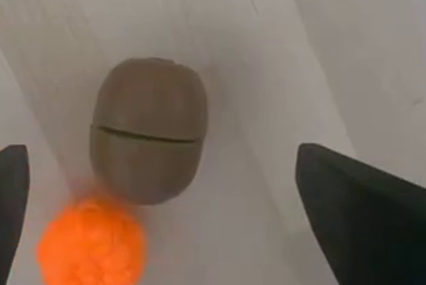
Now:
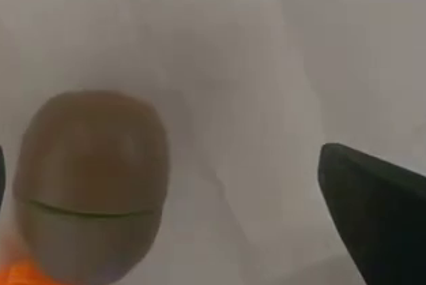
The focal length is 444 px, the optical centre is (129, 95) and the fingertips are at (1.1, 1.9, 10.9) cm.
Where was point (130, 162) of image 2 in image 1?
[179, 106]
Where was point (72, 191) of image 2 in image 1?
[137, 120]
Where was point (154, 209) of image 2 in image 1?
[196, 141]
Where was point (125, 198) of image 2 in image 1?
[175, 128]
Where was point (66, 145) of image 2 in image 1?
[133, 88]
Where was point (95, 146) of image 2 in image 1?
[155, 89]
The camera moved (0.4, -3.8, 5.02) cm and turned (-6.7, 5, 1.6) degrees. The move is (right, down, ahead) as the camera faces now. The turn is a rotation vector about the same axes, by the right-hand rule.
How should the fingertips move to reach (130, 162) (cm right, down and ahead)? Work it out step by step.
Match in image 1: (179, 106)
Lens distortion: small
With the camera's turn undone = (179, 106) rotated by (6.7, -5, -1.6) degrees = (140, 53)
Parallax in y = 53 − 162 = -109 px
Pixels from centre = 53 − 95 = -42 px
Depth = (focal length × move down − pixels from centre × move ahead) ÷ parallax = (444 × (-3.8) − (-42) × 5.02) ÷ (-109) = (-1687.2 − (-210.84)) ÷ (-109) = -1476.36 ÷ (-109) = 13.5 cm
Right of the camera = (x − centre x) × depth ÷ focal length = (130 − 129) × 13.5 ÷ 444 = 0.0 cm
Down from the camera = (y − centre y) × depth ÷ focal length = (162 − 95) × 13.5 ÷ 444 = 2.0 cm
From the fingertips = (right, down, depth) − fingertips = (0.0, 2.0, 13.5) − (1.1, 1.9, 10.9) = (-1.1, 0.1, 2.6) cm
Is that point where the fingertips would close? no
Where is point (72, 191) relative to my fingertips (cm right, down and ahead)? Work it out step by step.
Match in image 1: (137, 120)
Lens distortion: small
With the camera's turn undone = (137, 120) rotated by (6.7, -5, -1.6) degrees = (98, 68)
Parallax in y = 68 − 191 = -123 px
Pixels from centre = 68 − 95 = -27 px
Depth = (focal length × move down − pixels from centre × move ahead) ÷ parallax = (444 × (-3.8) − (-27) × 5.02) ÷ (-123) = (-1687.2 − (-135.54)) ÷ (-123) = -1551.66 ÷ (-123) = 12.6 cm
Right of the camera = (x − centre x) × depth ÷ focal length = (72 − 129) × 12.6 ÷ 444 = -1.6 cm
Down from the camera = (y − centre y) × depth ÷ focal length = (191 − 95) × 12.6 ÷ 444 = 2.7 cm
From the fingertips = (right, down, depth) − fingertips = (-1.6, 2.7, 12.6) − (1.1, 1.9, 10.9) = (-2.7, 0.8, 1.7) cm
Is that point where the fingertips would close? maybe
